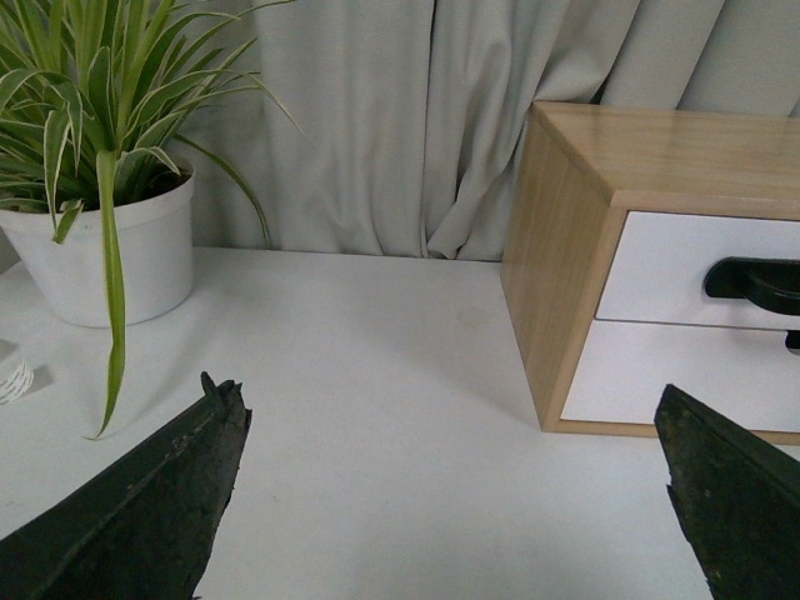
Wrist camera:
* **lateral correction for the handle near [758, 281] (m; count right as positive):** 0.212
* **forward gap from fingertips along the approach axis to the handle near [758, 281] (m):** 0.194
